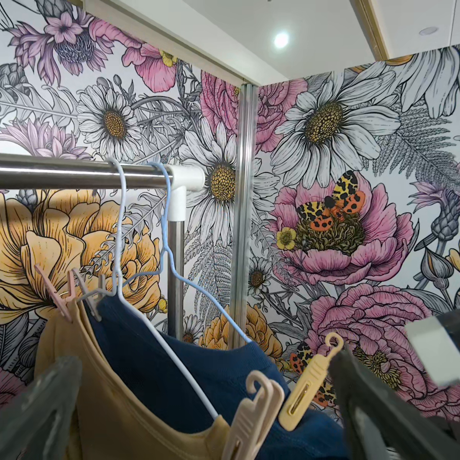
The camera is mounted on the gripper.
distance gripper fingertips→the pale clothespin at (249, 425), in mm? 81
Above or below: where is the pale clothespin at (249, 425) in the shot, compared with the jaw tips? below
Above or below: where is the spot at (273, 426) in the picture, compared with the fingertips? below
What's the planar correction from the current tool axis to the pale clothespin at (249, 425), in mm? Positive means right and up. (23, -75)
